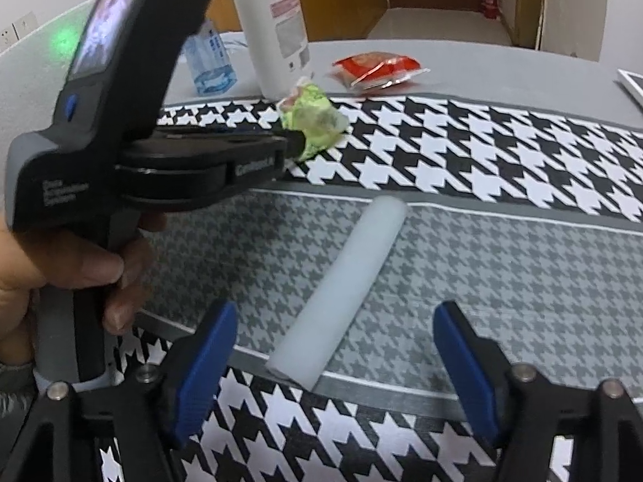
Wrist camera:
Under the rule 'ignore the white foam roll unless it is the farther of it and the green packet at pixel [307, 111] from the lens', is the white foam roll ignored?

yes

If the two objects were actually the same size, which would look bigger in the image, the green packet at pixel [307, 111] or the white foam roll?

the white foam roll

